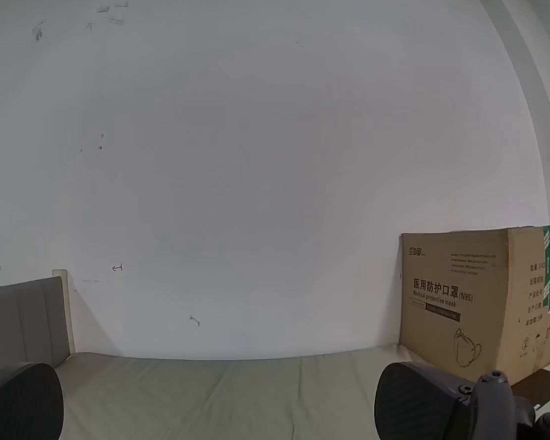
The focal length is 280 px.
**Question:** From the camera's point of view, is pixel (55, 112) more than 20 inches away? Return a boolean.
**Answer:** true

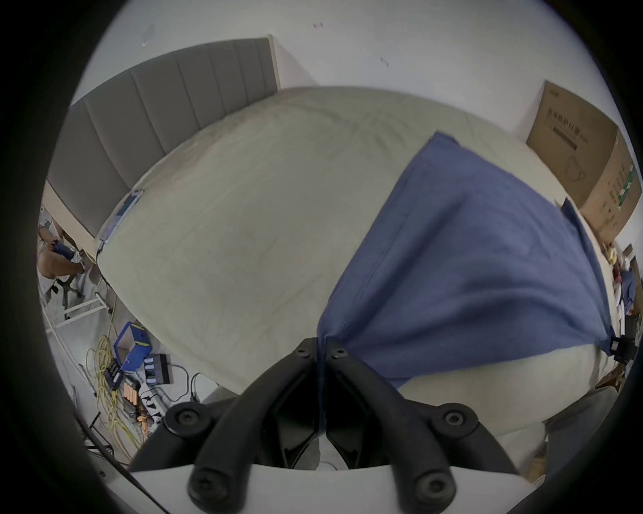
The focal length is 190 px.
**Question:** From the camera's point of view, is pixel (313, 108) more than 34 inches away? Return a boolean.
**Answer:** false

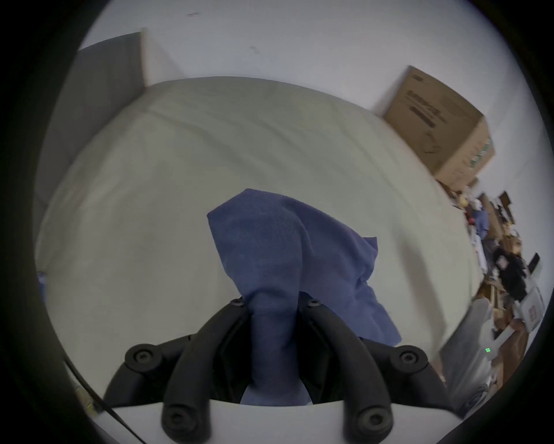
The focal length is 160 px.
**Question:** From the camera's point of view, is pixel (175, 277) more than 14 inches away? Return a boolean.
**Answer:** false

